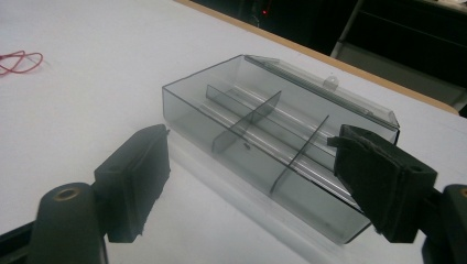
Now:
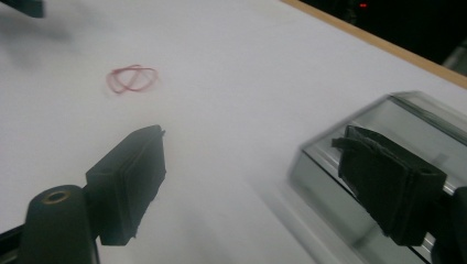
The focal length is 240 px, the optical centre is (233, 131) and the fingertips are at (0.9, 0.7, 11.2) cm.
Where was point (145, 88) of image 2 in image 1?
[31, 70]
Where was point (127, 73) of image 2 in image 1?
[11, 59]
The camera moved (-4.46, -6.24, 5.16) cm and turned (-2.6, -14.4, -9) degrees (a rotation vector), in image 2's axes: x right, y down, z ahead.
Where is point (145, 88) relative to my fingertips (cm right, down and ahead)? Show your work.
Same point in image 1: (31, 70)
Lens distortion: small
Without the rotation = (31, 70) rotated by (2.6, 14.4, 9) degrees = (126, 46)
Parallax in y = 46 − 88 = -42 px
Pixels from centre = 46 − 131 = -85 px
Depth = (focal length × move down − pixels from centre × move ahead) / parallax = (240 × (-6.24) − (-85) × 5.16) / (-42) = (-1497.6 − (-438.6)) / (-42) = -1059 / (-42) = 25.2 cm
Right of the camera = (x − centre x) × depth / focal length = (145 − 233) × 25.2 / 240 = -9.2 cm
Down from the camera = (y − centre y) × depth / focal length = (88 − 131) × 25.2 / 240 = -4.5 cm
From the fingertips = (right, down, depth) − fingertips = (-9.2, -4.5, 25.2) − (0.9, 0.7, 11.2) = (-10.1, -5.2, 14.0) cm
Is that point where the fingertips would close? no
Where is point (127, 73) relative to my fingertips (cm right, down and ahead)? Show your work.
Same point in image 1: (11, 59)
Lens distortion: small
Without the rotation = (11, 59) rotated by (2.6, 14.4, 9) degrees = (113, 35)
Parallax in y = 35 − 73 = -38 px
Pixels from centre = 35 − 131 = -96 px
Depth = (focal length × move down − pixels from centre × move ahead) / parallax = (240 × (-6.24) − (-96) × 5.16) / (-38) = (-1497.6 − (-495.36)) / (-38) = -1002.24 / (-38) = 26.4 cm
Right of the camera = (x − centre x) × depth / focal length = (127 − 233) × 26.4 / 240 = -11.7 cm
Down from the camera = (y − centre y) × depth / focal length = (73 − 131) × 26.4 / 240 = -6.4 cm
From the fingertips = (right, down, depth) − fingertips = (-11.7, -6.4, 26.4) − (0.9, 0.7, 11.2) = (-12.6, -7.1, 15.2) cm
Is that point where the fingertips would close? no
